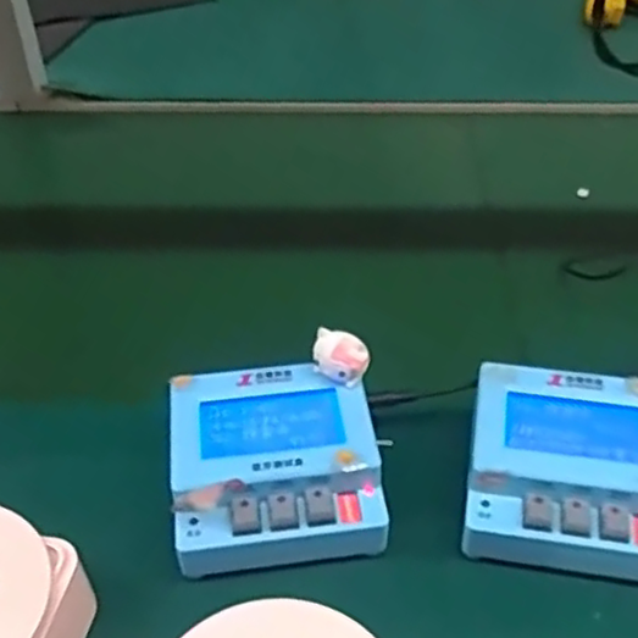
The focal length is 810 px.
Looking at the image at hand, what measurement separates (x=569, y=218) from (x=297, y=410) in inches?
13.05

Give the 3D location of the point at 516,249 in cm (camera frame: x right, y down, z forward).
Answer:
(15.0, -5.3, 61.4)

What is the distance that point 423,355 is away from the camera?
52.7cm

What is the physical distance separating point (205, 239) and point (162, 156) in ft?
0.694

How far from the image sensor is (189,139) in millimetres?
843

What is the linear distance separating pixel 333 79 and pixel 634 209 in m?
0.394

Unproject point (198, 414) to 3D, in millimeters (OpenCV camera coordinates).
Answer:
(-62, 49, 415)

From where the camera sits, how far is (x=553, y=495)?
1.246ft

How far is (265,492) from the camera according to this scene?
1.261ft

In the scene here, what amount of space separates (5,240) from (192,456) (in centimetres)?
35.4

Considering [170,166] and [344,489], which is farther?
[170,166]

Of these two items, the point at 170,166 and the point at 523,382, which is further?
the point at 170,166

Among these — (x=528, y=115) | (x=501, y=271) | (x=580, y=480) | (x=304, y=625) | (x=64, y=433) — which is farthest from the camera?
(x=528, y=115)

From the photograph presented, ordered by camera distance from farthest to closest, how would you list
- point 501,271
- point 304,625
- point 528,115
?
point 528,115
point 501,271
point 304,625

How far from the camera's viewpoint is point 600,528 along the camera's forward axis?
373 mm

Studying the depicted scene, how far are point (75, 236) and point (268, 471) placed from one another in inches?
14.42

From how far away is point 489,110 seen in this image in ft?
2.433

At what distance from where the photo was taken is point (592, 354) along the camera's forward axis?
52.7 centimetres

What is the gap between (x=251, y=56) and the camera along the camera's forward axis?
91.1 centimetres

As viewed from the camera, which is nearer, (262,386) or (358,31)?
(262,386)

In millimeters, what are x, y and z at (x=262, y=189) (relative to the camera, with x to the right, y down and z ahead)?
(-58, -133, 846)

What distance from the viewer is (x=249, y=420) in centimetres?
41.2

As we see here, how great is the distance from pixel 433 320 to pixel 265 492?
0.216 m
